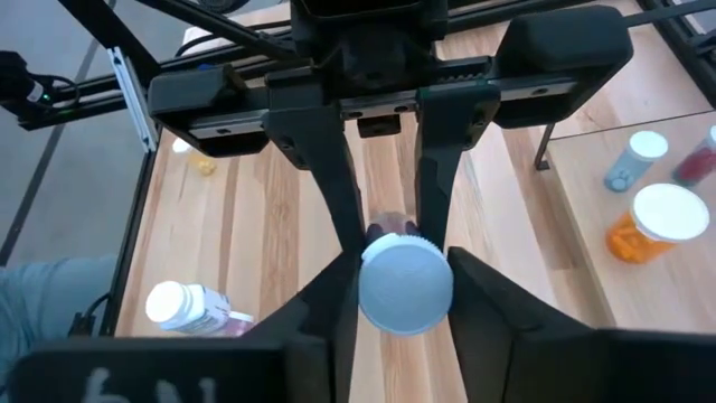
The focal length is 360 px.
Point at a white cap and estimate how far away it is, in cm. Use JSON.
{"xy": [406, 273], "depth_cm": 9.3}
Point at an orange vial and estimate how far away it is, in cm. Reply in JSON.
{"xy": [665, 219], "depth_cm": 25.6}
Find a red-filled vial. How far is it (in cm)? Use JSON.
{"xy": [695, 168], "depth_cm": 31.3}
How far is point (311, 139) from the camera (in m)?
0.140
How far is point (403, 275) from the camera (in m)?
0.093
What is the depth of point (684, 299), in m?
0.287
